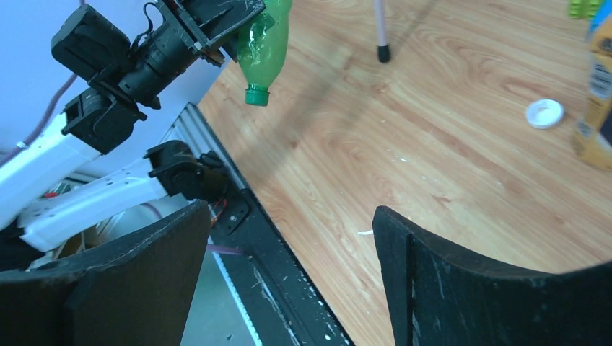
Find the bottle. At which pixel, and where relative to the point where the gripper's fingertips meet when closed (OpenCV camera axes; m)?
[264, 36], offset (-0.040, -0.181, 0.223)

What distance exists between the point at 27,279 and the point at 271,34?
370 millimetres

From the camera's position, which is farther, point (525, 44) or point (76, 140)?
point (76, 140)

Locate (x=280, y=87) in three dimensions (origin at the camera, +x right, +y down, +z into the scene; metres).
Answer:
(-0.044, -0.165, 0.611)

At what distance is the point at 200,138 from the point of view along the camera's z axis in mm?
721

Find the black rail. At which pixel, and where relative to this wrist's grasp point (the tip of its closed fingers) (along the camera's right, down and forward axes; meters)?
[267,252], offset (-0.052, 0.114, 0.354)

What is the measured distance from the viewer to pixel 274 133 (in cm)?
58.0

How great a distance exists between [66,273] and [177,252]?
47mm

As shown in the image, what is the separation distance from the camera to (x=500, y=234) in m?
0.328

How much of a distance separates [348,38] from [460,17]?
18.0cm

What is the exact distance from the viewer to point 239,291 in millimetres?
508

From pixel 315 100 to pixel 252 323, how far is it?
1.245ft

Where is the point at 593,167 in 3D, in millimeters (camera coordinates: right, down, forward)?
(284, -4, 300)

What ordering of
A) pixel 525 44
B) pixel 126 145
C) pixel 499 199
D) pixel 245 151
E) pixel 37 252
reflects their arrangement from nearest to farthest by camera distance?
pixel 499 199, pixel 525 44, pixel 37 252, pixel 245 151, pixel 126 145

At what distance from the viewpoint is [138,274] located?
0.086m

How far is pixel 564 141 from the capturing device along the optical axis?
319mm

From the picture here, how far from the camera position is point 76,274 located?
0.065m

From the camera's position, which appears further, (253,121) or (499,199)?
(253,121)

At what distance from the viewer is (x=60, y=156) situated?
0.398 m
